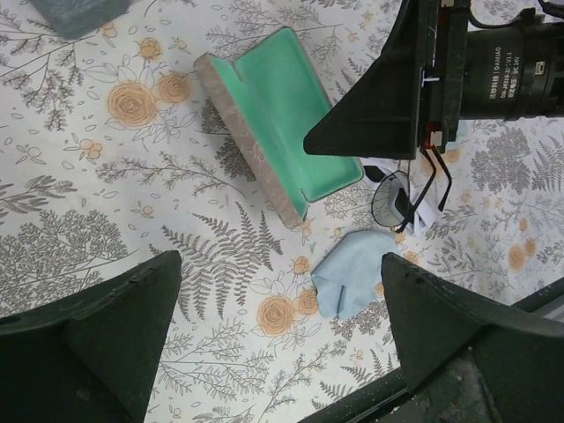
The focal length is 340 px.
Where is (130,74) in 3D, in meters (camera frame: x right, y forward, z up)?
(-0.134, 0.300, 0.123)

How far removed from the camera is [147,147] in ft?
0.992

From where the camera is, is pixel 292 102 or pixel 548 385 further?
pixel 292 102

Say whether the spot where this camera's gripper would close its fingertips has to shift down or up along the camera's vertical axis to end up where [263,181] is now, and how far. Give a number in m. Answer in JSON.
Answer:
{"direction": "up", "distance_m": 0.047}

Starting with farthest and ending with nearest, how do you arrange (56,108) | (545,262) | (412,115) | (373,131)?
(545,262) > (56,108) > (373,131) > (412,115)

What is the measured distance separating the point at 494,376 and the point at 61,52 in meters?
0.348

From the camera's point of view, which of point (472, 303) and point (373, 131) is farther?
point (373, 131)

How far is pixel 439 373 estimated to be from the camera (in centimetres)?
9.3

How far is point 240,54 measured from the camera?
0.345 meters

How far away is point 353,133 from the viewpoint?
23.2 cm

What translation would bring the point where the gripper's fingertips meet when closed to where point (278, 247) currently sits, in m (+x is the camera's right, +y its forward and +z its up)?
(-0.003, 0.202, -0.014)

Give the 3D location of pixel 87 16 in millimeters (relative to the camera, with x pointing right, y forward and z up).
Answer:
(-152, 264, 154)

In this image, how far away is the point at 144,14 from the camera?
308 millimetres

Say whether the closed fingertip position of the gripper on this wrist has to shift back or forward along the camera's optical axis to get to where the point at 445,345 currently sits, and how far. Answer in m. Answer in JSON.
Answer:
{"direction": "back", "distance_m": 0.060}

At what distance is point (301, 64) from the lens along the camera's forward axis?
0.315 metres

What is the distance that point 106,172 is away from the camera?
0.287 meters

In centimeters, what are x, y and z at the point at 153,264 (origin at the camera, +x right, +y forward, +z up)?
(-4.7, 12.3, -1.8)

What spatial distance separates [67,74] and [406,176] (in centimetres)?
35.8

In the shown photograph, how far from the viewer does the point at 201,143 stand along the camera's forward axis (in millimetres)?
323

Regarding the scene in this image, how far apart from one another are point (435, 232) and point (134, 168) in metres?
0.370

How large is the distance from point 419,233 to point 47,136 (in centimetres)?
40.4

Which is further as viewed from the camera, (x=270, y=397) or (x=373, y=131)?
(x=270, y=397)

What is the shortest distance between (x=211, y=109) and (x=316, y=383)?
0.300 m

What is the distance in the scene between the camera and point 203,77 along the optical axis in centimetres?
27.0

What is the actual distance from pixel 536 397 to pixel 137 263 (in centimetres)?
28.9

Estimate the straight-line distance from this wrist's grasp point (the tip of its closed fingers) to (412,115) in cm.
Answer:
12.3

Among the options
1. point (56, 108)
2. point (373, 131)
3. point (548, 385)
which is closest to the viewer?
point (548, 385)
